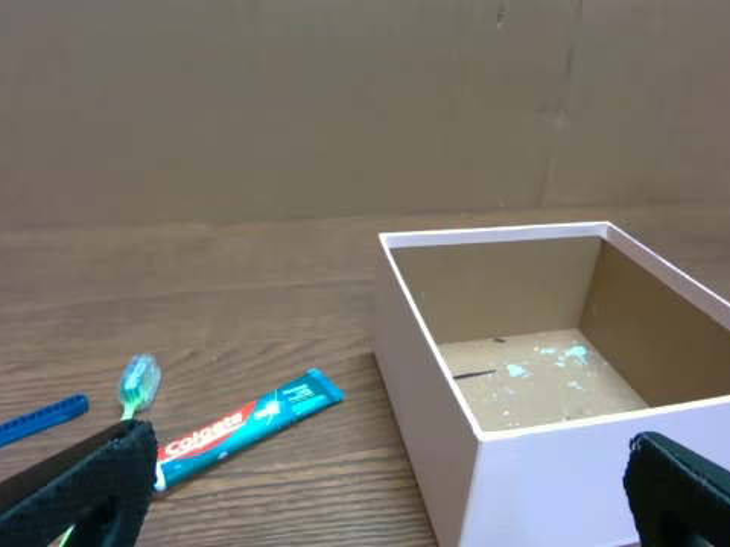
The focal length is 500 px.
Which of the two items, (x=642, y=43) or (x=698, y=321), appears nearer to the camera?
(x=698, y=321)

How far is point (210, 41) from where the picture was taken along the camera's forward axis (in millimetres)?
505

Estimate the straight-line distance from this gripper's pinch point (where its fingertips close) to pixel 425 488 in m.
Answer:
0.197

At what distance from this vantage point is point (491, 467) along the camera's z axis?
20.5 centimetres

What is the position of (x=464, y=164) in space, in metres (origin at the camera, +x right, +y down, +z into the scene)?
(0.127, -0.138, 0.623)

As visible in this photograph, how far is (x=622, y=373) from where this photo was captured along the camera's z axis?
35.1 cm

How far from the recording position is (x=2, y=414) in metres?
0.330

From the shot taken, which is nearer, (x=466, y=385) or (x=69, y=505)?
(x=69, y=505)

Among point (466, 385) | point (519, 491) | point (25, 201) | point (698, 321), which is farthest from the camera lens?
point (25, 201)

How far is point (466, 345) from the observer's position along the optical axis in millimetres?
400

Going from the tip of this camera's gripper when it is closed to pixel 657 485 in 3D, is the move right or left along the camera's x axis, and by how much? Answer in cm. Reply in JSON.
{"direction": "right", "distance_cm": 4.7}

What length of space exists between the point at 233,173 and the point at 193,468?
1.244 feet

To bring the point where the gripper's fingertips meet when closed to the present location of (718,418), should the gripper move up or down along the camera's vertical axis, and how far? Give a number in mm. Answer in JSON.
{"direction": "down", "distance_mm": 31}

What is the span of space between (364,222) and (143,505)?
0.527m

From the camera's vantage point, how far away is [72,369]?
368mm

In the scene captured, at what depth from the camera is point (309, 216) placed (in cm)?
62.2

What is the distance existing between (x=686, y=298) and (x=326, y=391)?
0.238m

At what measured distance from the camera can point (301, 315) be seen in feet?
1.430

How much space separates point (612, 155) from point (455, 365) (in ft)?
1.465

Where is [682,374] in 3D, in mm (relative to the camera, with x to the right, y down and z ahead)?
(194, 62, 291)

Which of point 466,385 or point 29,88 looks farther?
point 29,88

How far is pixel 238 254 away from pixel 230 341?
15.1cm

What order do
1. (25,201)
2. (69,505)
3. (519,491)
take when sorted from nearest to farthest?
(69,505) → (519,491) → (25,201)

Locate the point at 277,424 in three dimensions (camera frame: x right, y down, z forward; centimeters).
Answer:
(-5.4, 9.4, 30.9)

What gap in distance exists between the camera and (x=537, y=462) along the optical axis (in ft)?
0.682

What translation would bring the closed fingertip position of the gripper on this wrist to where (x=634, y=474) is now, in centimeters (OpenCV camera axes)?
(4.7, 0.4, -0.5)

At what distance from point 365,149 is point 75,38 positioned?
0.309 m
